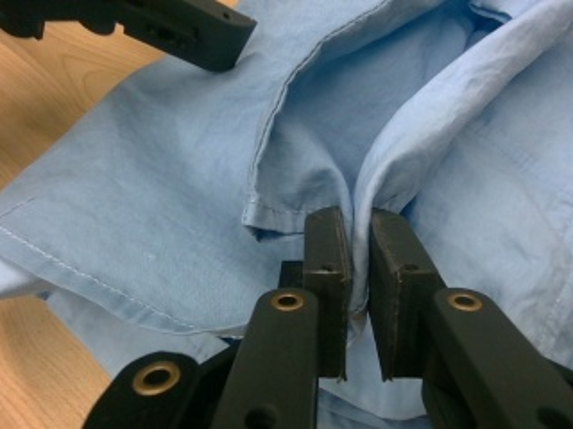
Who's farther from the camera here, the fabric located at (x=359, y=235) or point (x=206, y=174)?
point (x=206, y=174)
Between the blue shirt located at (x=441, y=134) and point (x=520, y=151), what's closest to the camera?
blue shirt located at (x=441, y=134)
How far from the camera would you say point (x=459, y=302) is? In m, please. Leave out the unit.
0.066
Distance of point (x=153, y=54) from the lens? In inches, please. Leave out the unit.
9.3
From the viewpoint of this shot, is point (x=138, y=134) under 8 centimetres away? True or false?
false
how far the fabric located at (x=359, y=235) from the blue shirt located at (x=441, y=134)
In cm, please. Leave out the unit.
3.6
